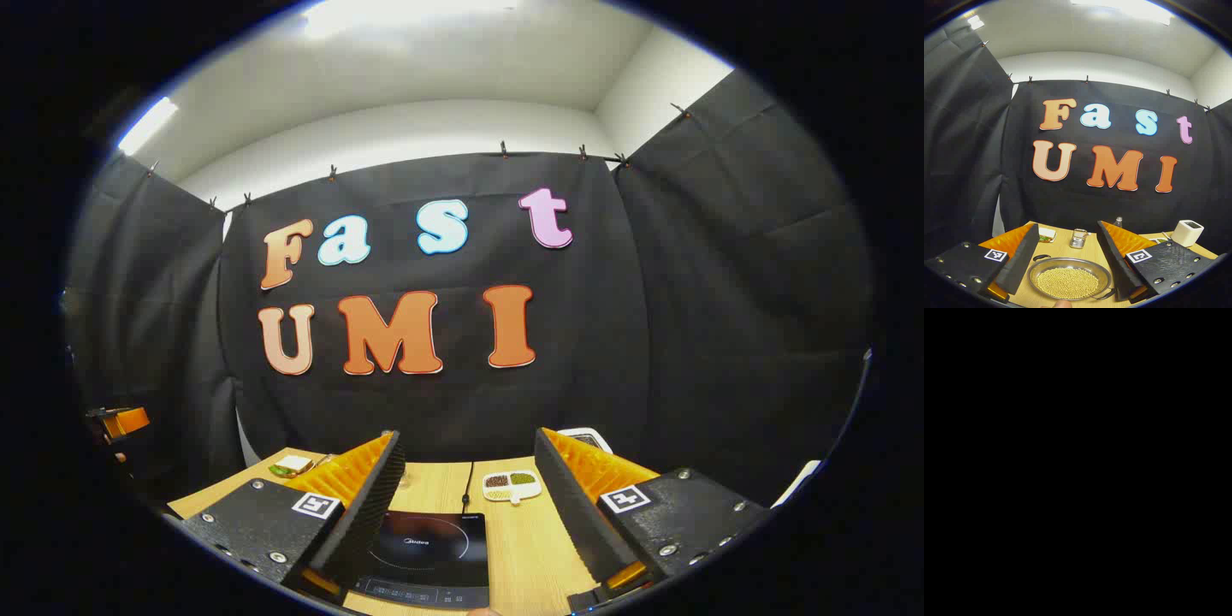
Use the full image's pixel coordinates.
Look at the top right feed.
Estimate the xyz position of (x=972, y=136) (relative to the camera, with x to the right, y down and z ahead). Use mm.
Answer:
(-684, -138, 693)

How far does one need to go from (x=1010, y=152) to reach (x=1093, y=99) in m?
0.847

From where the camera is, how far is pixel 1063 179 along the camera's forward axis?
0.967 meters

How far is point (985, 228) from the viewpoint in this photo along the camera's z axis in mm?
708

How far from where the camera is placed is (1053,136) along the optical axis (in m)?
1.030

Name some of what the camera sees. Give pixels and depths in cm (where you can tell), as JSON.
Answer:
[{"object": "white box", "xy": [1186, 233]}, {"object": "shallow metal pot", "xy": [1067, 280]}, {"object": "small metal jar", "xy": [1079, 238], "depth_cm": 61.3}, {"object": "small dish", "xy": [1046, 234], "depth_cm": 61.9}, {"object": "bottle", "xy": [1118, 221], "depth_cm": 63.9}, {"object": "wooden table", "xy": [1061, 248], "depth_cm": 55.7}]

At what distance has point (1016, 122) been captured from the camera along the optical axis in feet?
3.495

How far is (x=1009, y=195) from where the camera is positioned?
0.953m

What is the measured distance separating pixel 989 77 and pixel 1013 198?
114.9 centimetres

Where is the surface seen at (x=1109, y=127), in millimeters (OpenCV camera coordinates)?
(241, -230, 1006)

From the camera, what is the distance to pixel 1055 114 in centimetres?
106.8

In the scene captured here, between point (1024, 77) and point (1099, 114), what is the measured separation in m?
0.977

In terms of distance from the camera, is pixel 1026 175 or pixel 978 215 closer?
pixel 978 215

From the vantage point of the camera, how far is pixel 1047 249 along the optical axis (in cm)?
52.0

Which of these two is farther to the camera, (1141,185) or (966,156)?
(1141,185)

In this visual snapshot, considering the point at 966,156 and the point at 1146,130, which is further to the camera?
the point at 1146,130

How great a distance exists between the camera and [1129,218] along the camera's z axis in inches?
34.91

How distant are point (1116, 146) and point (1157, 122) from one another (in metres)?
0.465
